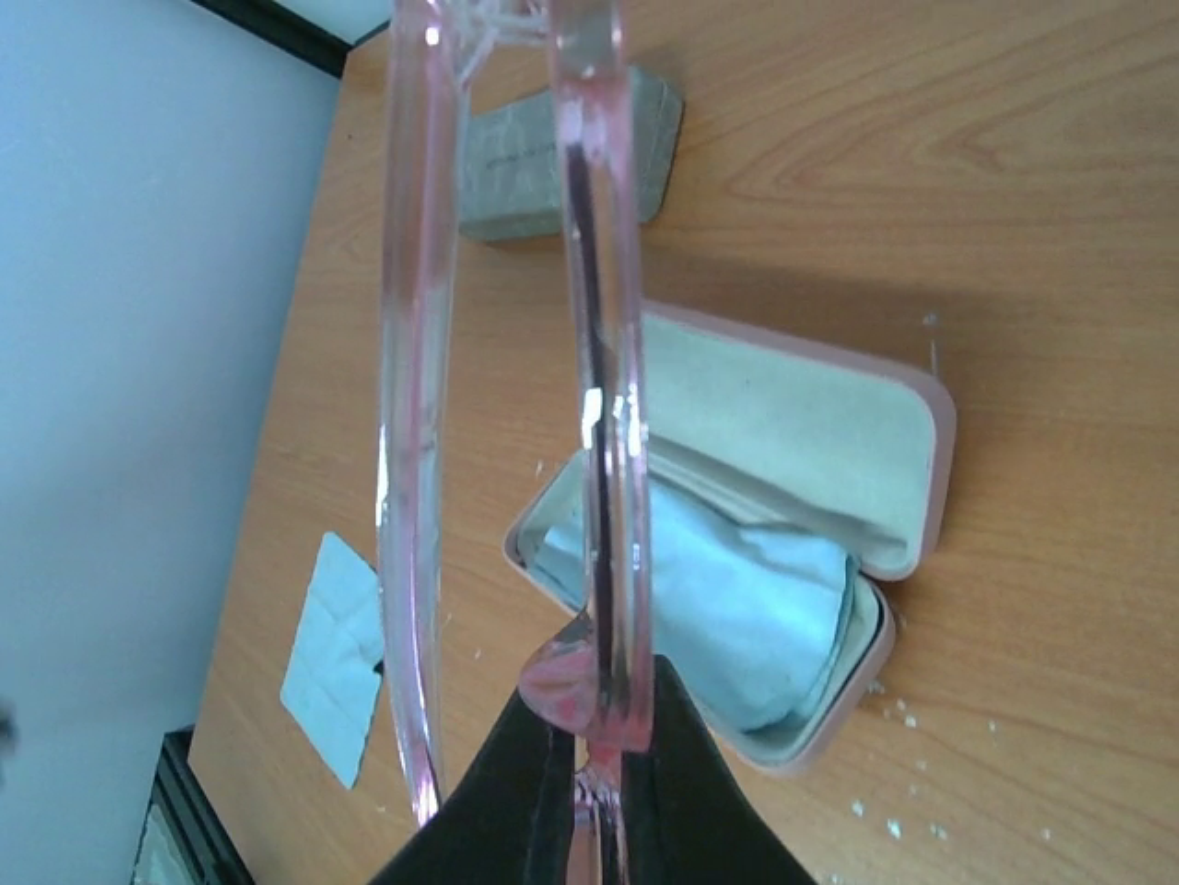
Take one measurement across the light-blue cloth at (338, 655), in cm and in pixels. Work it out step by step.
Real span ≈ 14.0 cm
Edges: (315, 749), (362, 559)
Span in pixels = √((362 - 315)² + (749 - 559)²) = 196 px
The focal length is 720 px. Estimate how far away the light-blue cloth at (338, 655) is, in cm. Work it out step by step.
Depth = focal length × real span / span in pixels = 720 × 14.0 / 196 = 51.4 cm
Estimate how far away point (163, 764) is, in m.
0.73
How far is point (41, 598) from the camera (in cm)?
65.8
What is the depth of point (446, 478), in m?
0.44
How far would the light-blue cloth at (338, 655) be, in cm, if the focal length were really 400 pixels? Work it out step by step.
Depth = focal length × real span / span in pixels = 400 × 14.0 / 196 = 28.6 cm
